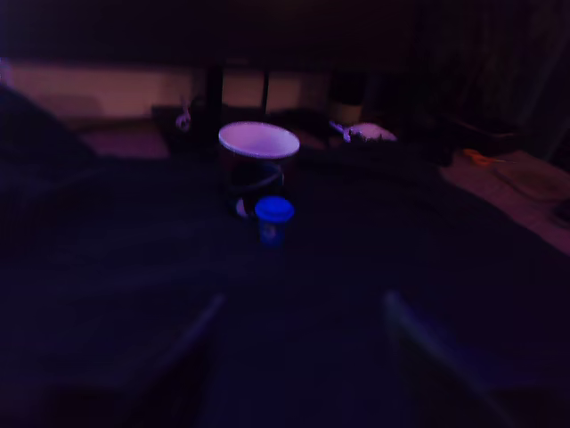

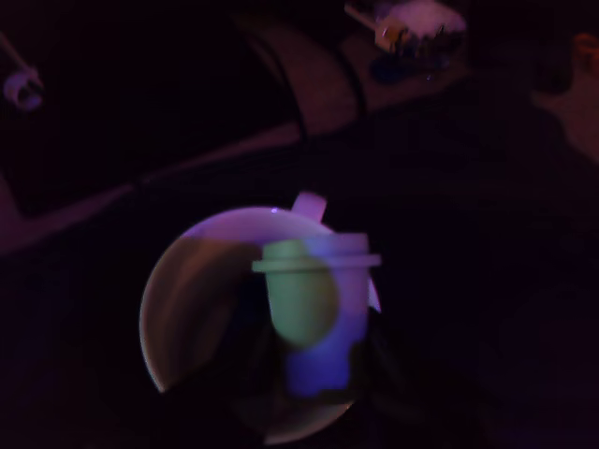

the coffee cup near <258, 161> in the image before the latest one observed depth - 37.5 cm.
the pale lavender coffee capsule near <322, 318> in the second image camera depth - 10.7 cm.
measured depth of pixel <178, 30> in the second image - 31.2 cm.
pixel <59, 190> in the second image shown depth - 23.2 cm.
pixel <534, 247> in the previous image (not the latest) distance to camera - 44.6 cm.
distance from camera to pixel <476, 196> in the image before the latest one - 53.2 cm.
